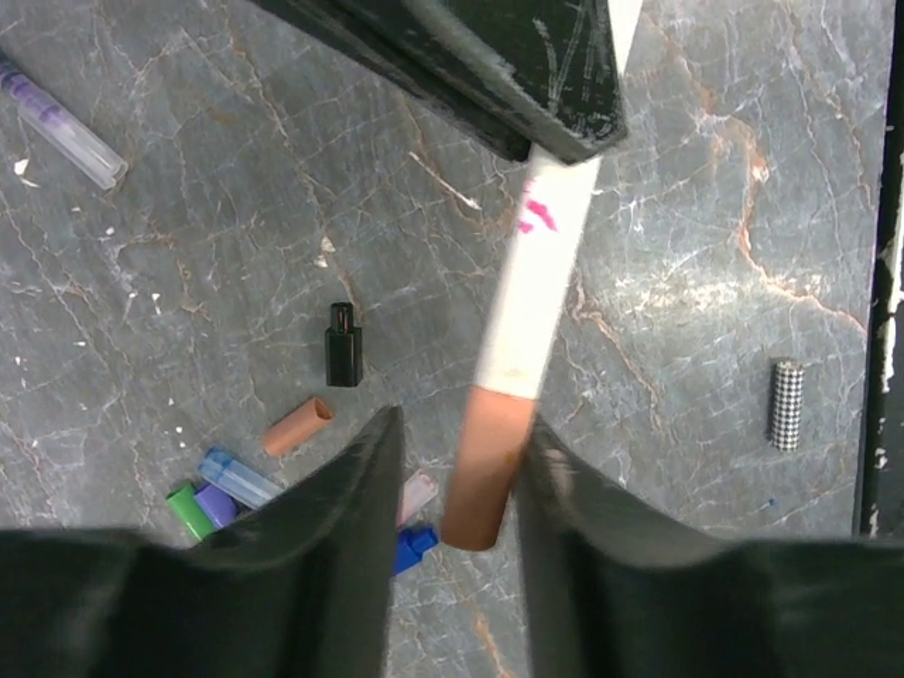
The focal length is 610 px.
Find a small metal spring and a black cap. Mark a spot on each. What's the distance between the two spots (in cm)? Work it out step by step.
Small metal spring: at (790, 370), depth ~ 23.8 cm
Black cap: at (343, 335), depth ~ 24.2 cm
Gap across the image ~ 17.6 cm
Depth gap = 24.2 - 23.8 = 0.4 cm
Straight-line distance = sqrt(gap across the image**2 + depth gap**2) = sqrt(17.6**2 + 0.4**2) = 17.6 cm
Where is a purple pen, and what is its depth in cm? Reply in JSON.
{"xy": [41, 109], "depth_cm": 22.8}
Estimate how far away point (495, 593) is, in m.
0.28
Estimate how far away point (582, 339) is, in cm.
24.6
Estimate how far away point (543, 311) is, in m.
0.11
